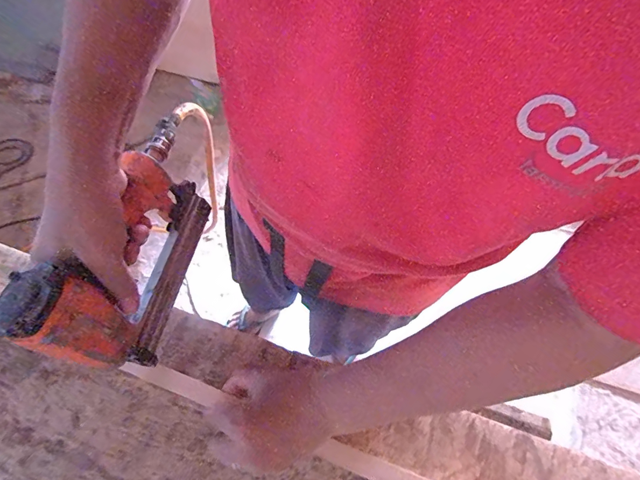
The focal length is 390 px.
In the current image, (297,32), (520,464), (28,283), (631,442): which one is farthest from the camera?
(631,442)

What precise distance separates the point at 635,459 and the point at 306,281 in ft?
4.045

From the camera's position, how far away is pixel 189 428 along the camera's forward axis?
0.434 metres

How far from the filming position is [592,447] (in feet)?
3.836

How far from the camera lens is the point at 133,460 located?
41.8 centimetres

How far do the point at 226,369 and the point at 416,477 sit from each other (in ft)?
0.787

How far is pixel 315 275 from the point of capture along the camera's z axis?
1.577 feet

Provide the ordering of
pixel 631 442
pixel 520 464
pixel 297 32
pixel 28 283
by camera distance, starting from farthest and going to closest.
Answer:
pixel 631 442 > pixel 520 464 > pixel 297 32 > pixel 28 283

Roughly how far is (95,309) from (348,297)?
0.298 metres

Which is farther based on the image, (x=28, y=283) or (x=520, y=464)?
(x=520, y=464)

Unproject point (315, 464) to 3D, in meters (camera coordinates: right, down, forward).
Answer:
(-0.006, 0.241, 0.423)

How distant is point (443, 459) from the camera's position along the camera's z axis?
0.432 m

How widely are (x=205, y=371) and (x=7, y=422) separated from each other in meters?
0.220

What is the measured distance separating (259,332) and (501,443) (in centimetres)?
92.9

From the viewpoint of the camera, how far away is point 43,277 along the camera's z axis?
300 mm

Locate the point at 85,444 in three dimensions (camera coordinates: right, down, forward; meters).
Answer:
(-0.256, 0.223, 0.421)

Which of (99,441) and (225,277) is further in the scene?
(225,277)

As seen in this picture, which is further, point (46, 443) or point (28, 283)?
point (46, 443)

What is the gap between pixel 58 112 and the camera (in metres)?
0.305

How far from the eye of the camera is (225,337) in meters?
0.482

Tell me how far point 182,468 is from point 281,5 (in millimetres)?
488

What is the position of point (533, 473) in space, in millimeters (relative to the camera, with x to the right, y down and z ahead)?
(230, 253, 431)

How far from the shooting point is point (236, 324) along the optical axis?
50.00 inches
